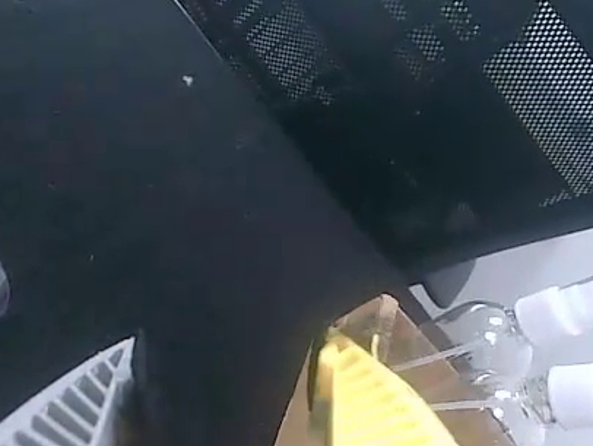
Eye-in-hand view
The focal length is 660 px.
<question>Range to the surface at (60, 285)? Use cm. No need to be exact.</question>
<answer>The depth of the surface at (60, 285) is 25 cm.</answer>
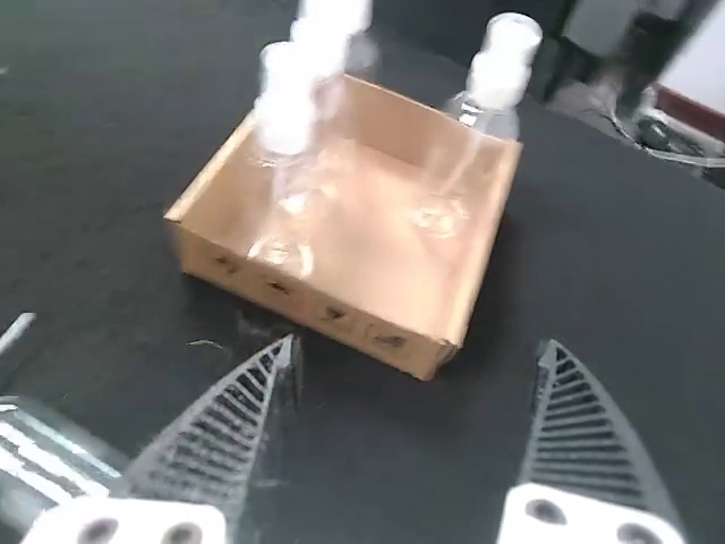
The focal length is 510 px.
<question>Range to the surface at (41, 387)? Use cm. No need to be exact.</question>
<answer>The depth of the surface at (41, 387) is 26 cm.</answer>
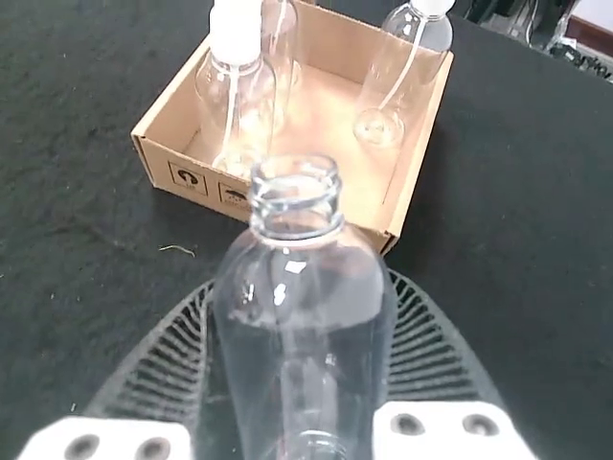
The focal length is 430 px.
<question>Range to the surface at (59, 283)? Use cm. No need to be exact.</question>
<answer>The depth of the surface at (59, 283) is 25 cm.</answer>
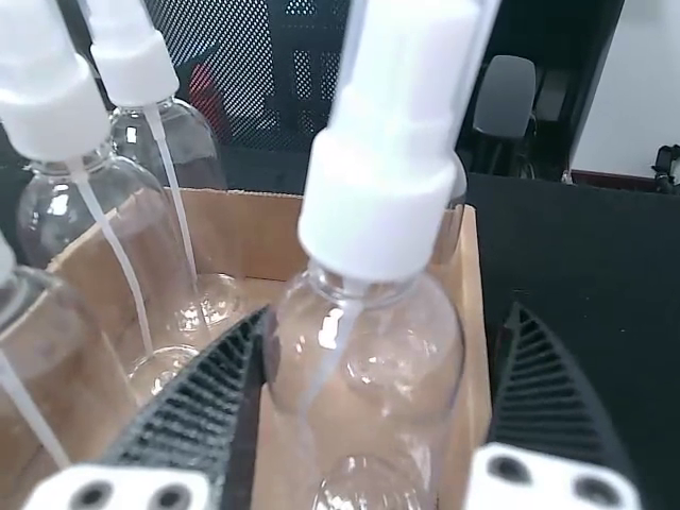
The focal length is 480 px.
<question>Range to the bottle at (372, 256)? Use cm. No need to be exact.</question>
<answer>The depth of the bottle at (372, 256) is 8 cm.</answer>
